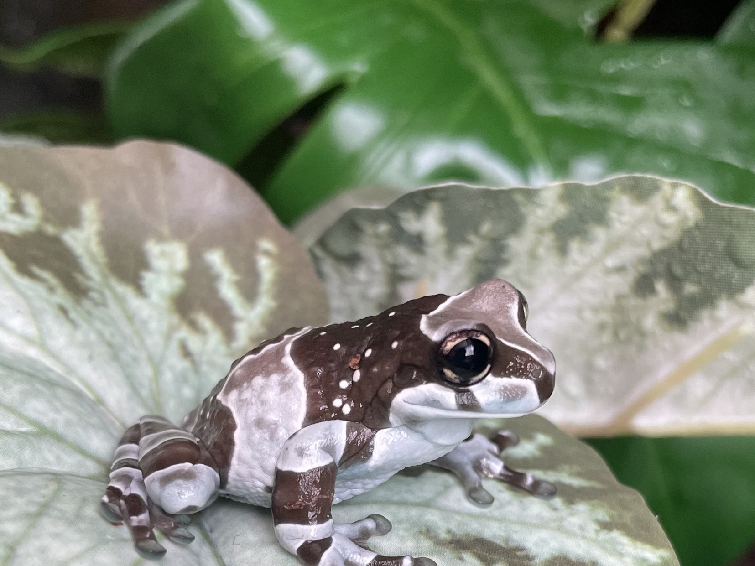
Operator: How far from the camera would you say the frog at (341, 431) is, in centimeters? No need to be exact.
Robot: 10
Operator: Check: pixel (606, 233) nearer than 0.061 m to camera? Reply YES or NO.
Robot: NO
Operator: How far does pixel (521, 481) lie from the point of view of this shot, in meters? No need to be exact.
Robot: 0.10
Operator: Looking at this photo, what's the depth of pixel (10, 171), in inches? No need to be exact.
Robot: 4
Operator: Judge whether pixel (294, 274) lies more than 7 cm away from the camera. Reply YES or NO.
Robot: YES
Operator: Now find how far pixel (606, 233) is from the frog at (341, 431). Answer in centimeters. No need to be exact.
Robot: 3
